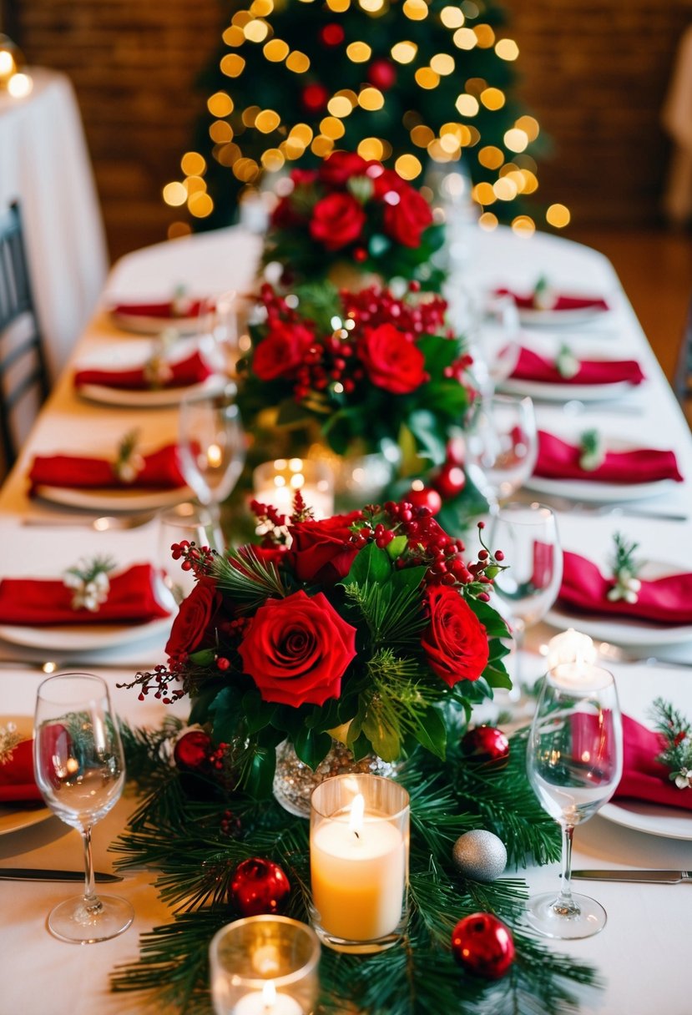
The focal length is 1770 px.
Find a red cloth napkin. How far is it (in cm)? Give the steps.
Location: (106, 473)
Endpoints: (28, 475), (180, 471)
Size in pixels = sqrt((180 - 28)^2 + (475 - 471)^2) = 152 px
Real size ≈ 19.9 cm
Depth = focal length * real size / size in pixels = 1770 * 19.9 / 152 = 231.7 cm
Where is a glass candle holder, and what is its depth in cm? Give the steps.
Location: (358, 863)
Endpoints: (358, 775), (361, 952)
Size in pixels = sqrt((361 - 358)^2 + (952 - 775)^2) = 177 px
Real size ≈ 14.2 cm
Depth = focal length * real size / size in pixels = 1770 * 14.2 / 177 = 142.0 cm
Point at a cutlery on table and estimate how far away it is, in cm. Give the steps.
Location: (92, 522)
Endpoints: (22, 522), (155, 517)
Size in pixels = sqrt((155 - 22)^2 + (522 - 517)^2) = 133 px
Real size ≈ 16.8 cm
Depth = focal length * real size / size in pixels = 1770 * 16.8 / 133 = 223.6 cm
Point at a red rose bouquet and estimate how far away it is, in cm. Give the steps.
Location: (334, 638)
Endpoints: (139, 675), (492, 608)
Size in pixels = sqrt((492 - 139)^2 + (675 - 608)^2) = 359 px
Real size ≈ 29.9 cm
Depth = focal length * real size / size in pixels = 1770 * 29.9 / 359 = 147.4 cm
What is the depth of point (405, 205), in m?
2.33
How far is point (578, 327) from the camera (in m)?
2.94
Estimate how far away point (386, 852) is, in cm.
141.4
